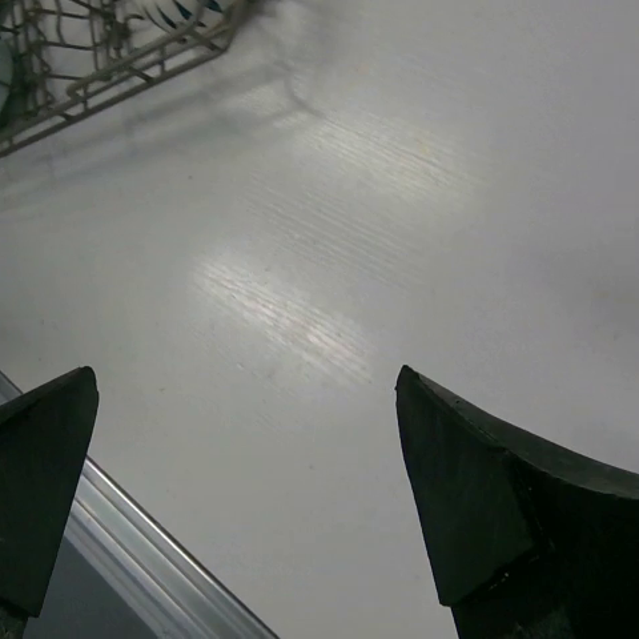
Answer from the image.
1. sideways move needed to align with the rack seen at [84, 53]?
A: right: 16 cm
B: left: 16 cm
B
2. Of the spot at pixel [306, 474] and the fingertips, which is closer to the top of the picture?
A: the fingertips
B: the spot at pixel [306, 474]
A
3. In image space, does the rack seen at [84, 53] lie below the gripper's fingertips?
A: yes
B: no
B
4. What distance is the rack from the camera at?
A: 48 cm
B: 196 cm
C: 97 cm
A
